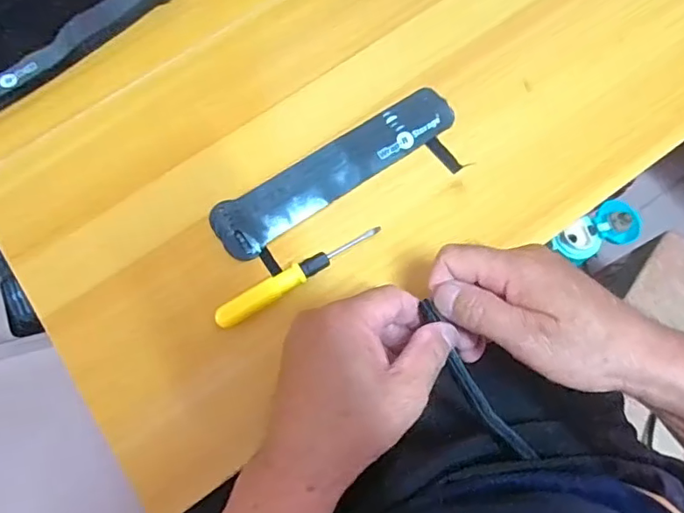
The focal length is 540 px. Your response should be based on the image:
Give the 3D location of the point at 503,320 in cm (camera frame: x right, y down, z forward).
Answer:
(8.7, 3.5, 28.8)

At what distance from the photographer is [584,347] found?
0.273 m

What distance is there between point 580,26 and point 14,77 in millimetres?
455

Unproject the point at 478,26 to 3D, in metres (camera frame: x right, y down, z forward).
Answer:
(0.112, -0.188, 0.440)

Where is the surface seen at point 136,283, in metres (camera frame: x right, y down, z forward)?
(-0.144, 0.019, 0.379)

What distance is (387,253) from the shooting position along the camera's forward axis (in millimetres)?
392

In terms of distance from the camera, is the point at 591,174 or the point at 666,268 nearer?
the point at 591,174

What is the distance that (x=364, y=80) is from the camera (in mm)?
431

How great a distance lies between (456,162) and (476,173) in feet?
0.058

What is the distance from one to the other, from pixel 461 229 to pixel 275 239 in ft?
0.452

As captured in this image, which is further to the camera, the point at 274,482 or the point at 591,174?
the point at 591,174

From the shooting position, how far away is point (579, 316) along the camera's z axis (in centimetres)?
27.6

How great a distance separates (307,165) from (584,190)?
0.212 meters

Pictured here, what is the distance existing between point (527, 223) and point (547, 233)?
0.052 ft

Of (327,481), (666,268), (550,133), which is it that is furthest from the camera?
(666,268)

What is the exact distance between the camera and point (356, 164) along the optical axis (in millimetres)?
414

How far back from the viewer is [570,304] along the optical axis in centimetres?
28.1

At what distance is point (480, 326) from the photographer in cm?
29.7

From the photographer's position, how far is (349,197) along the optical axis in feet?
1.333

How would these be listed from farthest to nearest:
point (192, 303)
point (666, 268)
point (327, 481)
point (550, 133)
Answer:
point (666, 268) → point (550, 133) → point (192, 303) → point (327, 481)

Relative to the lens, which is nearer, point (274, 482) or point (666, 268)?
point (274, 482)

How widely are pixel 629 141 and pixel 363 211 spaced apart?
0.714 feet

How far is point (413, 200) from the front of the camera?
0.404 meters
